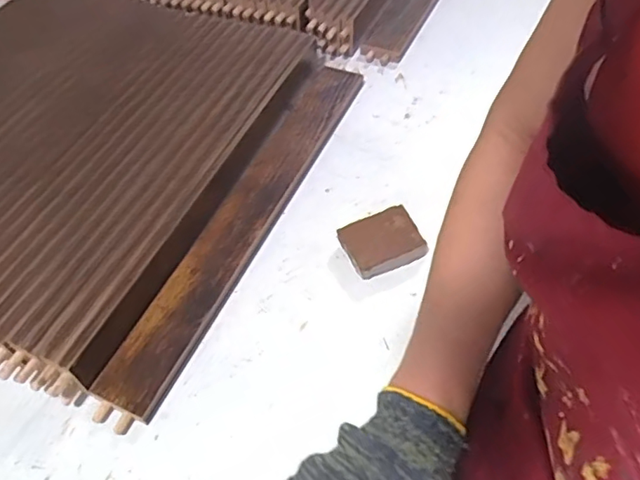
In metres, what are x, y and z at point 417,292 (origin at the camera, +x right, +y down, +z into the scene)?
(0.087, 0.047, 0.492)

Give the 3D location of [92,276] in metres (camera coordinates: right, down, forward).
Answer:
(-0.190, 0.031, 0.447)

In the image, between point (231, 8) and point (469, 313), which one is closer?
point (469, 313)

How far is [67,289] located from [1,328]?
0.057 m

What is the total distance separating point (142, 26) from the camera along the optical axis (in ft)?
2.249

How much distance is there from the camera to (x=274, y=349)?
0.464m

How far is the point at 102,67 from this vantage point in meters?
0.619

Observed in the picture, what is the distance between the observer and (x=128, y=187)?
1.663 feet

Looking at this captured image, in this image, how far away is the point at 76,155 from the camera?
53.1cm

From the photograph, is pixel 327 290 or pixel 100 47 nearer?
pixel 327 290

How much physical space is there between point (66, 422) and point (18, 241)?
16.5 centimetres

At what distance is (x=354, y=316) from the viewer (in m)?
0.480

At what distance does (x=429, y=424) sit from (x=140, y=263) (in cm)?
26.8

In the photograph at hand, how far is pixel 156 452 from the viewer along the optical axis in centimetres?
41.1

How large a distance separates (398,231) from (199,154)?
0.207 meters

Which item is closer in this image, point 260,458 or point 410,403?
point 410,403

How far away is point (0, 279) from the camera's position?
1.475 feet

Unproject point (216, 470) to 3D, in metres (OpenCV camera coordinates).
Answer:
(-0.077, 0.172, 0.404)

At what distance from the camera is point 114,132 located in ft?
1.815

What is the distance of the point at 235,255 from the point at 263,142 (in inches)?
5.86

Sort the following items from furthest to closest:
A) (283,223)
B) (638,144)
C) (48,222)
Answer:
(283,223) > (48,222) > (638,144)

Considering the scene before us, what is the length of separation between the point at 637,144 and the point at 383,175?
0.386 meters

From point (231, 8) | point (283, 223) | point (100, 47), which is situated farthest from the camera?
point (231, 8)
